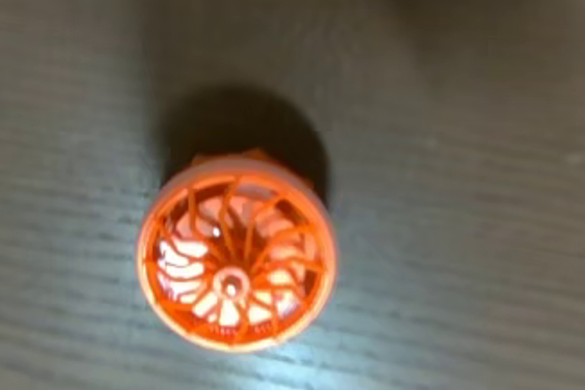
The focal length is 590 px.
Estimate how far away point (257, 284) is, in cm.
14.5
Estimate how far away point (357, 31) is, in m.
0.15
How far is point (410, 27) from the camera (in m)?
0.15
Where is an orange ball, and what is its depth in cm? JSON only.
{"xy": [235, 252], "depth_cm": 14.3}
